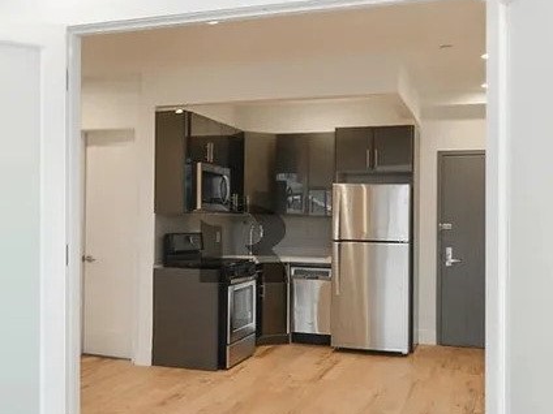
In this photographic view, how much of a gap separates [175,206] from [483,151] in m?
3.56

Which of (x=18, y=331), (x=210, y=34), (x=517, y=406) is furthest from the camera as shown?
(x=210, y=34)

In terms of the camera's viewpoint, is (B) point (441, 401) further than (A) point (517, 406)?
Yes

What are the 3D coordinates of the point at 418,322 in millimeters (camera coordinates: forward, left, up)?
(7453, -1544, -1285)

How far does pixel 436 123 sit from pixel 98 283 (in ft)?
13.3

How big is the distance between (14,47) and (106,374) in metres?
3.47

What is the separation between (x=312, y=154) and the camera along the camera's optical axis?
292 inches

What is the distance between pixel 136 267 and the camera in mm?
6080

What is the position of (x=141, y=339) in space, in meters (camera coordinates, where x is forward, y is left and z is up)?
(5.98, 1.23, -1.21)

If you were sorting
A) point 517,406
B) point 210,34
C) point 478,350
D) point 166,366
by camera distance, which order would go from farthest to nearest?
point 478,350, point 166,366, point 210,34, point 517,406

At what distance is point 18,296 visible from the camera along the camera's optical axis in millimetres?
2803

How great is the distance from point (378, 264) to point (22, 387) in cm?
445

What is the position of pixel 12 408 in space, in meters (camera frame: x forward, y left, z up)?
(2.76, 1.13, -0.86)

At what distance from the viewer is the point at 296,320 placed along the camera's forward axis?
7.19 meters

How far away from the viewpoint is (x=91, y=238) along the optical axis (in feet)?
21.2

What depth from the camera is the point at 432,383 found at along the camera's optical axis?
5560 mm

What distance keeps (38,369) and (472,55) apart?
423 centimetres

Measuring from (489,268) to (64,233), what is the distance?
1.77m

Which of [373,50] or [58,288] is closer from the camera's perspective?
[58,288]

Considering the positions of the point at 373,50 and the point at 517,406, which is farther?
the point at 373,50

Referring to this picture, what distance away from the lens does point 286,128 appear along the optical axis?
25.1 ft

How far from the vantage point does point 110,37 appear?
5149 millimetres

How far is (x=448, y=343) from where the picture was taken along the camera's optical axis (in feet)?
24.3
